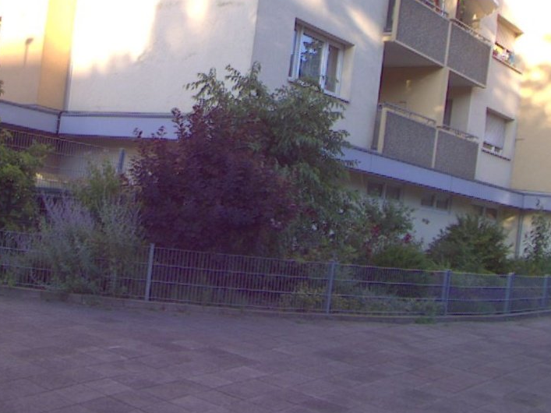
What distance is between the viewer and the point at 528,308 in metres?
15.3

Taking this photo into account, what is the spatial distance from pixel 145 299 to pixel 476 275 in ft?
34.3

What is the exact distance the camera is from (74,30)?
59.4 ft

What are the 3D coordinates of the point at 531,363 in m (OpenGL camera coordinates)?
(2.99, -1.80, -9.75)

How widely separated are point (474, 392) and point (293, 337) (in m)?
2.13

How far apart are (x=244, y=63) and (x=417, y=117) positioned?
302 inches

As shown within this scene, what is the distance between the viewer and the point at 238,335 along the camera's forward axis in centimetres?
854

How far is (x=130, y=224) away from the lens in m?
9.17

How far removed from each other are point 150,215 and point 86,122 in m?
8.03

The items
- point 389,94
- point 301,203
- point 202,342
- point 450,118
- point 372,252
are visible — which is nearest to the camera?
point 202,342

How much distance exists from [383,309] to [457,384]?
356cm

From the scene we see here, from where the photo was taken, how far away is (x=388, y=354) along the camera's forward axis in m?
8.72

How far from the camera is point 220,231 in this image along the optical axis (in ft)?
31.3

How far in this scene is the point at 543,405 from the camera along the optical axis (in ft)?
24.7

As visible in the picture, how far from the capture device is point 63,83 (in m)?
18.0

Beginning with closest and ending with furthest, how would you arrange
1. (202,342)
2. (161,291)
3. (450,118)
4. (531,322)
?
(202,342)
(161,291)
(531,322)
(450,118)

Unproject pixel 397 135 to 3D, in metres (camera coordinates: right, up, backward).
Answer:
(2.89, 1.66, -19.38)

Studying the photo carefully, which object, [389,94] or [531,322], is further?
[389,94]

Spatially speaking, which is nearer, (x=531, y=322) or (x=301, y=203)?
(x=301, y=203)

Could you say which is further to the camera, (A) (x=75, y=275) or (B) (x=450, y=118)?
(B) (x=450, y=118)

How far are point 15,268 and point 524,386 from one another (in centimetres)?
590

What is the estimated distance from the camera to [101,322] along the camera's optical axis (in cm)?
817

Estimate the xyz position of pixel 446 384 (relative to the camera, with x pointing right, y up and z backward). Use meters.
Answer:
(1.59, -1.64, -7.68)
